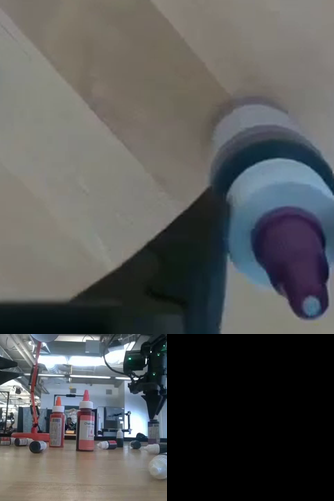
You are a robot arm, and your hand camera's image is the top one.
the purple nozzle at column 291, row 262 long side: 2.1 cm
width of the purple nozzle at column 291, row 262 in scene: 1.2 cm
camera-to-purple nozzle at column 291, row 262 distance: 8.3 cm
